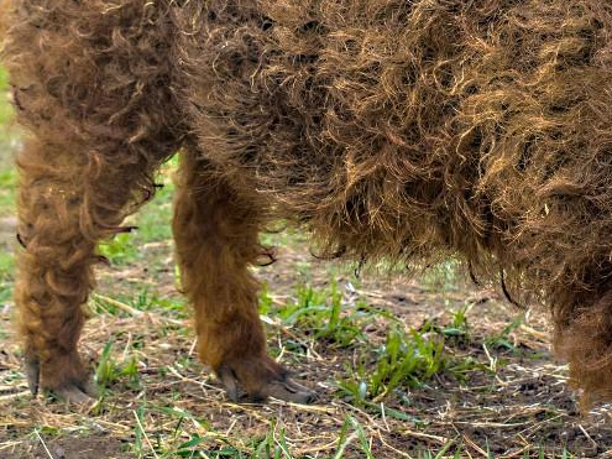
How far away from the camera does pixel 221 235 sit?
188 inches

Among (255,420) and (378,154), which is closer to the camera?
(378,154)

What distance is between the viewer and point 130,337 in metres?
5.30

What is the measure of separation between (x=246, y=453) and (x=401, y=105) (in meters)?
1.12

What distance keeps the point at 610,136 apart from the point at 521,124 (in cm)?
23

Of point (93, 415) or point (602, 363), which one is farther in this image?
point (93, 415)

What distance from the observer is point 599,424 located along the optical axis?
14.2 ft

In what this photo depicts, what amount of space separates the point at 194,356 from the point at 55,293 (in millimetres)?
643

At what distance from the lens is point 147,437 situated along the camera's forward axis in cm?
428

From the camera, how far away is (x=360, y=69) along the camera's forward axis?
11.9ft

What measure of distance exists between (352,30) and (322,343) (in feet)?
6.02

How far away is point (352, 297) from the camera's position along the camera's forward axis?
18.3 feet

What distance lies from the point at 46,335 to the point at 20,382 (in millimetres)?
269

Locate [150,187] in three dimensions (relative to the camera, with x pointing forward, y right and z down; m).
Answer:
(4.63, -0.49, -0.13)

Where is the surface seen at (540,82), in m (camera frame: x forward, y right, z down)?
(3.26, 0.53, -0.33)

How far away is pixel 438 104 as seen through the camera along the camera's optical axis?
352cm

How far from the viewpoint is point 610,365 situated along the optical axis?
3380 mm

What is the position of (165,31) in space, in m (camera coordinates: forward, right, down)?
(4.18, -0.40, -0.57)

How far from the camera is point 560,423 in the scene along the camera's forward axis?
434cm

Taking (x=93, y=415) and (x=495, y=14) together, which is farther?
(x=93, y=415)

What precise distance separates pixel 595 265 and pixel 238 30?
1199mm
